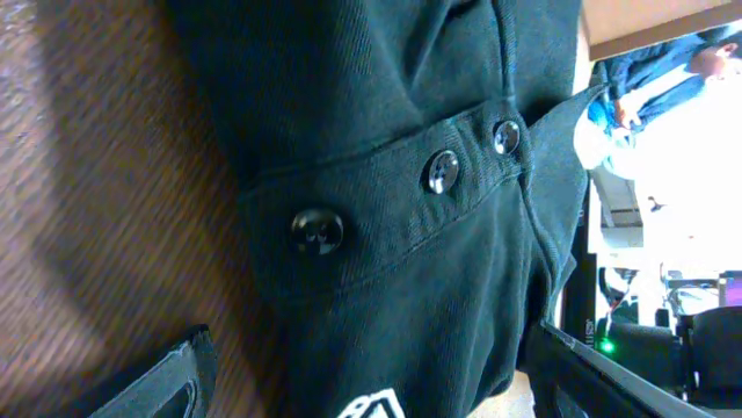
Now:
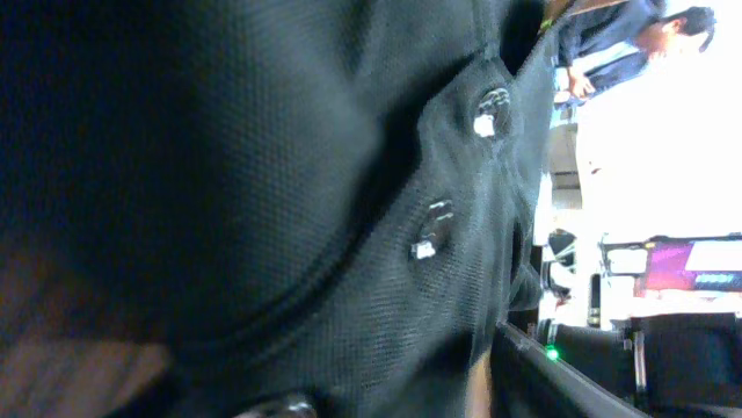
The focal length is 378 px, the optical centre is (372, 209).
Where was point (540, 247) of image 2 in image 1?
[594, 255]
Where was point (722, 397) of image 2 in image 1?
out of view
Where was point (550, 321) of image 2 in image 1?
[605, 319]
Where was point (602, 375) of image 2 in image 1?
[657, 365]
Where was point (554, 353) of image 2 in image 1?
[608, 345]
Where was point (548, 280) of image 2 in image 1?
[603, 283]
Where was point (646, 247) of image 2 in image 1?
[718, 285]
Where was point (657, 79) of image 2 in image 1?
[722, 111]
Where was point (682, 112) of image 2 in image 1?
out of view
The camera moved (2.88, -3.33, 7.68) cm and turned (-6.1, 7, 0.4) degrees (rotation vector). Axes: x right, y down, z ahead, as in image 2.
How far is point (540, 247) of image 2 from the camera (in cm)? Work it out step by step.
In image 1: (594, 255)
Lens distortion: small
Without the rotation = (594, 255) rotated by (6.1, -7, -0.4) degrees = (535, 212)
Parallax in y = 212 - 247 = -35 px
Pixels from centre = 212 - 209 = 3 px
Depth = (focal length × move down - pixels from centre × move ahead) / parallax = (378 × (-3.33) - 3 × 7.68) / (-35) = (-1258.74 - 23.04) / (-35) = -1281.78 / (-35) = 36.6 cm
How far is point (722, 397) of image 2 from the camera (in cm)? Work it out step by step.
In image 1: out of view, so can't triangulate
Depth by eye ≈ 24.6 cm
